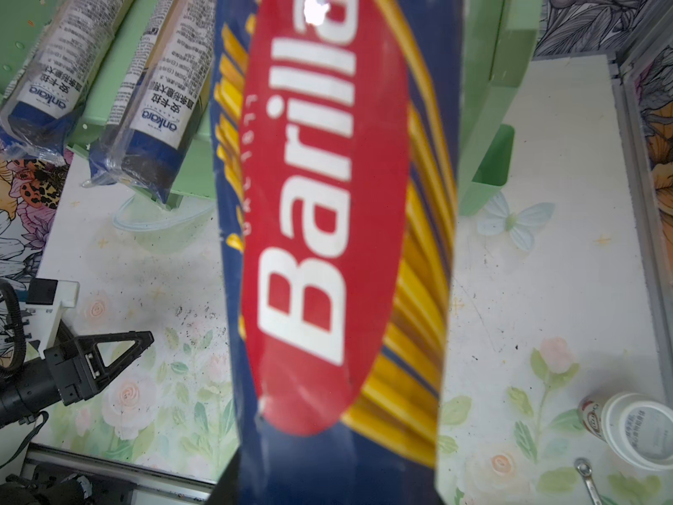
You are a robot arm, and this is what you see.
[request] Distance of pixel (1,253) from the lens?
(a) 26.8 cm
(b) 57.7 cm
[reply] b
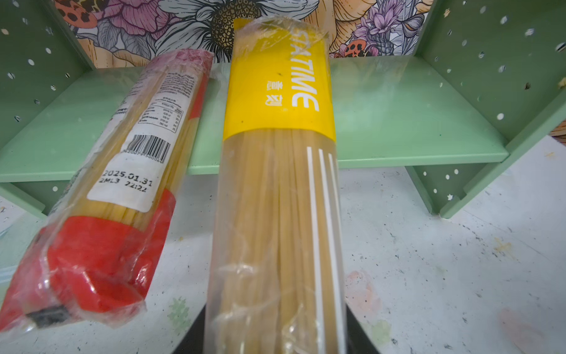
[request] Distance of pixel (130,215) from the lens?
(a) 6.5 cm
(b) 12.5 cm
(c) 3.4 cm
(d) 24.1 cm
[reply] b
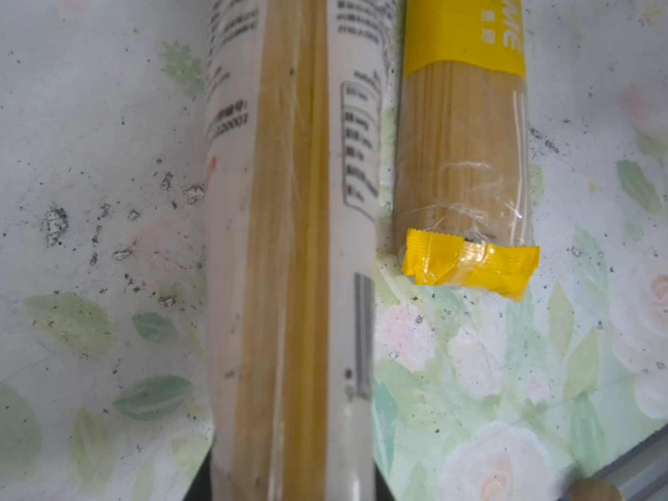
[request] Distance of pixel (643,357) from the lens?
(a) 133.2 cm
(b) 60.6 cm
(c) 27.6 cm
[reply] c
